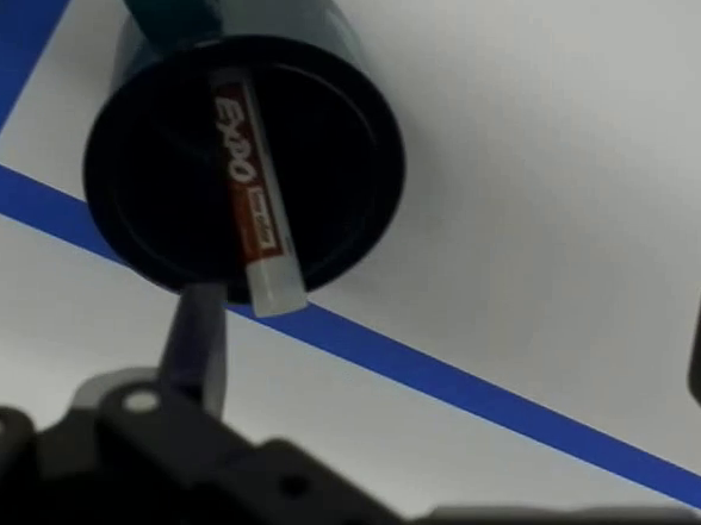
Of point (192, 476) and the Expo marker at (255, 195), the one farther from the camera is the Expo marker at (255, 195).
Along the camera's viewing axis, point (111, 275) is 40.8 cm out.
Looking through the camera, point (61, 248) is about 39.2 cm away.
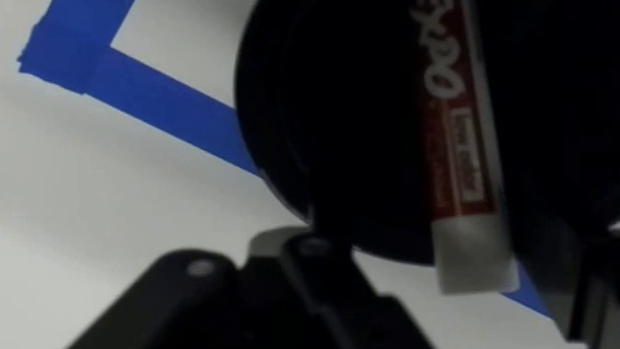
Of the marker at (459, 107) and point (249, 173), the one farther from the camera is point (249, 173).
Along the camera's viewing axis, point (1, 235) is 31.6 cm out.
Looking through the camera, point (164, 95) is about 26.9 cm away.
